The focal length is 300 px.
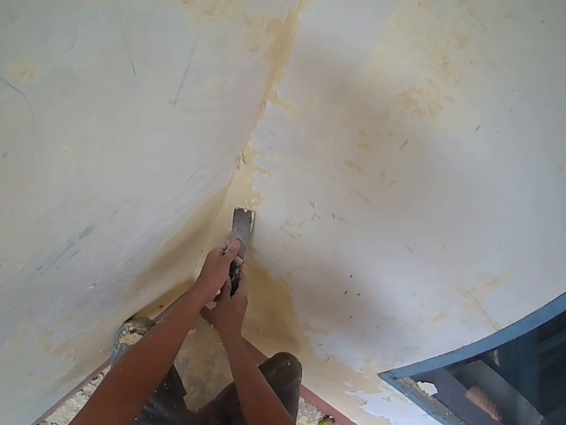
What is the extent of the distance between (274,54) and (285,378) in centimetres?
62.5

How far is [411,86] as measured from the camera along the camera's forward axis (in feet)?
0.98

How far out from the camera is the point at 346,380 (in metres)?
0.74

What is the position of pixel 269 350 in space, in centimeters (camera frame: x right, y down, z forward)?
(-2.5, 41.7, 85.5)

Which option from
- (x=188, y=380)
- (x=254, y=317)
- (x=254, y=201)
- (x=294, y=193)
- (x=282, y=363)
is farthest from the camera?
(x=188, y=380)

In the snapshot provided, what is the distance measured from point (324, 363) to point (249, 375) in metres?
0.37

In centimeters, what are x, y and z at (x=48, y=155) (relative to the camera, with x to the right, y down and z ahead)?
(-14.5, -3.6, 14.6)

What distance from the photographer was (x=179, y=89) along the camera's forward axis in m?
0.23

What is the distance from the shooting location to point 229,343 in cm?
47.8

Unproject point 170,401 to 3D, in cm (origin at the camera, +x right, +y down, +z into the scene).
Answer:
(-19.0, 36.2, 46.4)

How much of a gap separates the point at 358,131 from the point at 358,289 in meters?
0.29

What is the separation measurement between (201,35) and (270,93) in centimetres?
19.4

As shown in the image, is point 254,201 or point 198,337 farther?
point 198,337

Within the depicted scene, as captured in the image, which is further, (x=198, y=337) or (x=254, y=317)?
(x=198, y=337)

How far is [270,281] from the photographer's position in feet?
2.15

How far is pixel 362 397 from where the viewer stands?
0.75m

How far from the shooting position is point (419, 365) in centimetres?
55.5

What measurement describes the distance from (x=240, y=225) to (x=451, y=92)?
0.42m

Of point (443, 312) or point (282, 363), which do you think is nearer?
point (443, 312)

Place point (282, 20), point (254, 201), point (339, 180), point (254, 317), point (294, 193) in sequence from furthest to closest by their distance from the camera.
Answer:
point (254, 317) > point (254, 201) > point (294, 193) > point (339, 180) > point (282, 20)

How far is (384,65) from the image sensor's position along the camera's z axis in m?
0.30

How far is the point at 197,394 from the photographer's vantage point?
853 mm

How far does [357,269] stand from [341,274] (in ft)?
0.12
